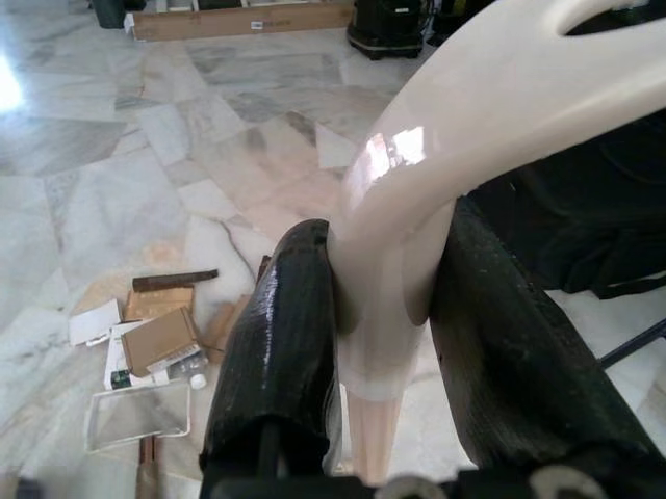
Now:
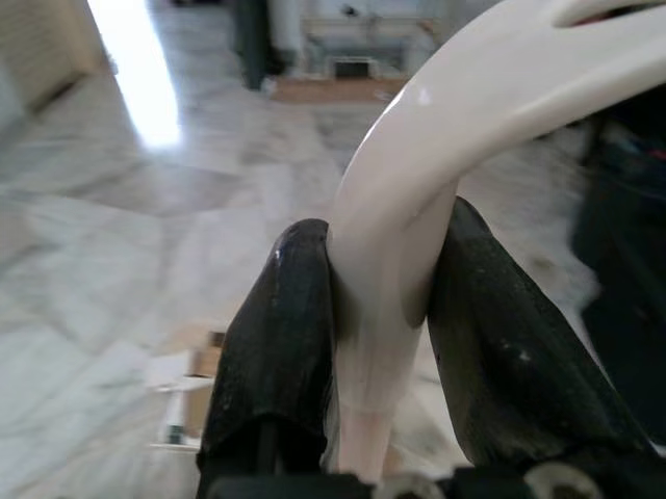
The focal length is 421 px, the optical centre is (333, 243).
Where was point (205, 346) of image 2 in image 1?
[128, 294]
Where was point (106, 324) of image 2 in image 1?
[5, 296]
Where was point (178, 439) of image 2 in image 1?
[126, 382]
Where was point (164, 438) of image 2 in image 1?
[111, 385]
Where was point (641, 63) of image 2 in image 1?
moved
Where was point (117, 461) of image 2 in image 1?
[60, 420]
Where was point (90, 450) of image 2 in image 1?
[25, 419]
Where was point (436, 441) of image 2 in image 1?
hidden
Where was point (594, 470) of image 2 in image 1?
on the gripper
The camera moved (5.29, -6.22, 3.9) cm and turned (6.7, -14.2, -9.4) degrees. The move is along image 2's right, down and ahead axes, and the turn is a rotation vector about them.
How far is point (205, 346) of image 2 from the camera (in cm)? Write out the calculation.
In image 1: (128, 294)
Lens distortion: small
With the camera's turn undone = (128, 294) rotated by (-6.7, 14.2, 9.4) degrees = (234, 314)
Parallax in y = 314 - 346 = -32 px
Pixels from centre = 314 - 243 = 71 px
Depth = (focal length · move down - pixels from centre · move ahead) / parallax = (421 · (-6.22) - 71 · 3.9) / (-32) = (-2618.62 - 276.9) / (-32) = -2895.52 / (-32) = 90.5 cm
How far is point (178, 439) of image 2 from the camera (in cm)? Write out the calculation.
In image 1: (126, 382)
Lens distortion: small
With the camera's turn undone = (126, 382) rotated by (-6.7, 14.2, 9.4) degrees = (216, 397)
Parallax in y = 397 - 439 = -42 px
Pixels from centre = 397 - 243 = 154 px
Depth = (focal length · move down - pixels from centre · move ahead) / parallax = (421 · (-6.22) - 154 · 3.9) / (-42) = (-2618.62 - 600.6) / (-42) = -3219.22 / (-42) = 76.6 cm
